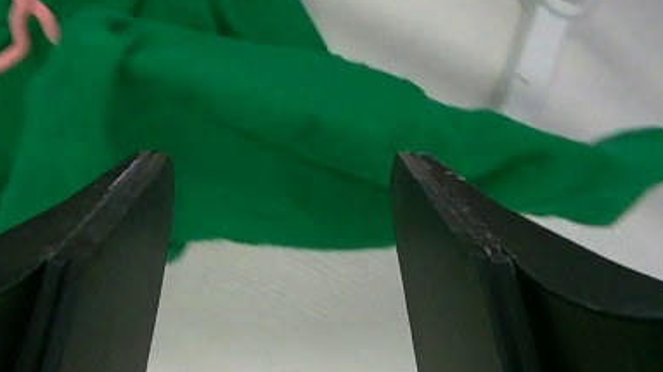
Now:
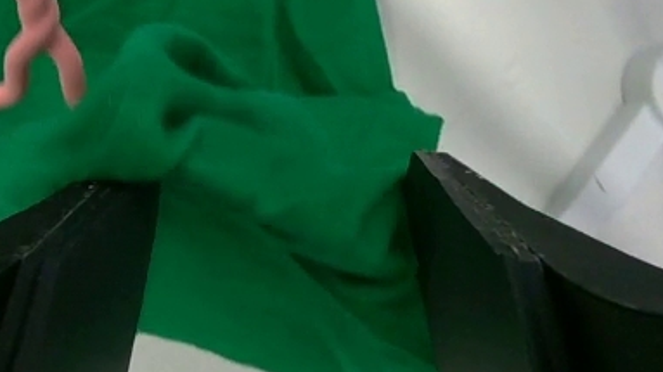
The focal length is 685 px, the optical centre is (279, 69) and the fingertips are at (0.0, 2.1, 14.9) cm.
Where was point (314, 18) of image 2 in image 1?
[247, 16]
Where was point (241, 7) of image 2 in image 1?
[187, 25]
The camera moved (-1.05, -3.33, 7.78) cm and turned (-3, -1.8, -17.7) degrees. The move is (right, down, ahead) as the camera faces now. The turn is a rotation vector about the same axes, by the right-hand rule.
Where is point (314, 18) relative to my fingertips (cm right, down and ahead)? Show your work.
Match in image 1: (247, 16)
Lens distortion: small
With the camera's turn undone = (247, 16) rotated by (3, 1.8, 17.7) degrees = (291, -24)
Parallax in y = -24 - 18 = -42 px
Pixels from centre = -24 - 69 = -93 px
Depth = (focal length * move down - pixels from centre * move ahead) / parallax = (685 * (-3.33) - (-93) * 7.78) / (-42) = (-2281.05 - (-723.54)) / (-42) = -1557.51 / (-42) = 37.1 cm
Right of the camera = (x - centre x) * depth / focal length = (314 - 279) * 37.1 / 685 = 1.9 cm
Down from the camera = (y - centre y) * depth / focal length = (18 - 69) * 37.1 / 685 = -2.8 cm
Offset = (right, down, depth) - fingertips = (1.9, -2.8, 37.1) - (0.0, 2.1, 14.9) = (1.9, -4.9, 22.2) cm
If I closed now, would that point be between the fingertips? no
